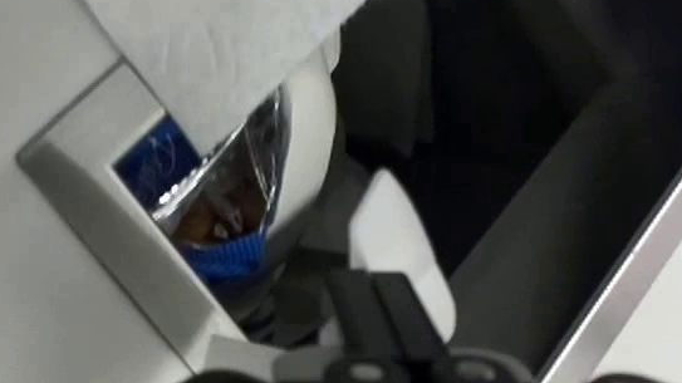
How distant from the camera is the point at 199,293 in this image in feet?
0.79

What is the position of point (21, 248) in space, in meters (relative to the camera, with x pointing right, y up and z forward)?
(-0.076, -0.013, 0.211)

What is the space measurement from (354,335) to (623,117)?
0.33 metres

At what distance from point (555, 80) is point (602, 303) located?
10.73 inches

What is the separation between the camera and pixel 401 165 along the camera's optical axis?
0.64 meters

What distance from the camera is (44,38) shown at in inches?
8.55

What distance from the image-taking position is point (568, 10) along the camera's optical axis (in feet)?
1.66

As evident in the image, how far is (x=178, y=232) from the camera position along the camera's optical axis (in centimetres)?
42.1

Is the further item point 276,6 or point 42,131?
point 276,6

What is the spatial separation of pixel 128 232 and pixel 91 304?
0.02 m

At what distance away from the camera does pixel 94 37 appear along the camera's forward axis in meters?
0.23

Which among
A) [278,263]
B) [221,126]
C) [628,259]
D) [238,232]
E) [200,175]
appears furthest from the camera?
[278,263]

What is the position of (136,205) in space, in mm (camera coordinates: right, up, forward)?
(-52, -3, 229)

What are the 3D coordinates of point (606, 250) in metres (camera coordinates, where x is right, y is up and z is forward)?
(0.097, -0.023, 0.365)

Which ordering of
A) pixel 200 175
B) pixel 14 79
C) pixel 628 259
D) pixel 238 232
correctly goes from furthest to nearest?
pixel 238 232 → pixel 200 175 → pixel 628 259 → pixel 14 79

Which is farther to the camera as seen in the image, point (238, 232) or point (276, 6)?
point (238, 232)

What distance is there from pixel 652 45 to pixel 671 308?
12.6 centimetres

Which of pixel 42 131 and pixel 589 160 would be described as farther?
pixel 589 160

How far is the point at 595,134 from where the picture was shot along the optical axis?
438 millimetres

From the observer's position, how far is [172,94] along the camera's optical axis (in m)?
0.23

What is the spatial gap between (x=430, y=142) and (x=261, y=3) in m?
0.39

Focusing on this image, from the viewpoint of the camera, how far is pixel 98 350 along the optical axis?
0.22 meters

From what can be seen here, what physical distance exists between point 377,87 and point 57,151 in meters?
0.42
